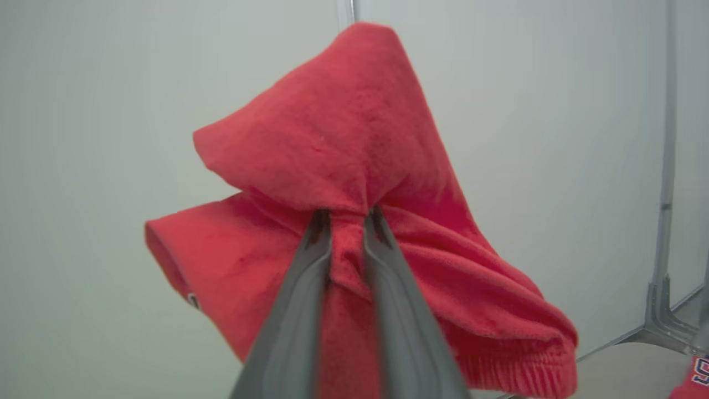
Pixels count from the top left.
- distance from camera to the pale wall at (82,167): 36.5 cm
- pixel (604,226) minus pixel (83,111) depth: 37.9 cm
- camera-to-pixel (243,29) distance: 42.6 cm
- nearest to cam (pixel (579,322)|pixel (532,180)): Pixel (532,180)
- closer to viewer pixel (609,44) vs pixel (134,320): Pixel (134,320)
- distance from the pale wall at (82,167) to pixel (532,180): 85.2 cm
